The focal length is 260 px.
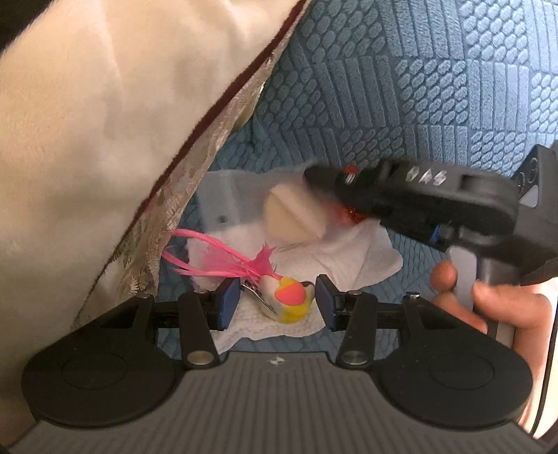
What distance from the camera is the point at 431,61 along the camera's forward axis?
5.44 inches

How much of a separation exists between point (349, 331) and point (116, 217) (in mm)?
79

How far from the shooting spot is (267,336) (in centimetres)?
15.7

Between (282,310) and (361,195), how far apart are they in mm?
88

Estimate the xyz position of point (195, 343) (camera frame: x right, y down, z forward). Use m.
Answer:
(-0.024, 0.035, 0.066)

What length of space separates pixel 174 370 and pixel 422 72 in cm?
22.0

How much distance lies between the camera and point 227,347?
0.480ft

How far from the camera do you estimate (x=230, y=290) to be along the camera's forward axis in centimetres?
11.8

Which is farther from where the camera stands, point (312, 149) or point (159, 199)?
point (312, 149)

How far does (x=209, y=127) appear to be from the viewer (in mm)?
122

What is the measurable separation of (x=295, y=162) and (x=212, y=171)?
75mm

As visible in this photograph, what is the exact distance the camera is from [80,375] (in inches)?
1.68

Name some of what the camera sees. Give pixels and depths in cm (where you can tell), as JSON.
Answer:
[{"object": "blue textured sofa cover", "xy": [401, 105], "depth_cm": 17.7}, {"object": "small toy bird hair clip", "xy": [289, 297], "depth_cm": 13.8}, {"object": "clear plastic pouch", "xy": [244, 206]}, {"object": "round beige powder puff", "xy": [291, 220], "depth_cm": 19.5}, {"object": "crumpled white tissue", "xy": [352, 251], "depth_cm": 20.5}, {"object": "cream cushion", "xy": [105, 122], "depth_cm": 5.1}]

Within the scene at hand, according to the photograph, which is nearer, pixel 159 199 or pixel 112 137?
pixel 112 137

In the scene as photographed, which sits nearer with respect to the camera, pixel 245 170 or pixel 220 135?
pixel 220 135

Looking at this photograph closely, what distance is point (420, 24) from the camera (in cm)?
11.9

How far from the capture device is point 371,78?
16.6 centimetres

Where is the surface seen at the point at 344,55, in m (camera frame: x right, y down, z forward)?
(0.047, -0.117, 0.156)
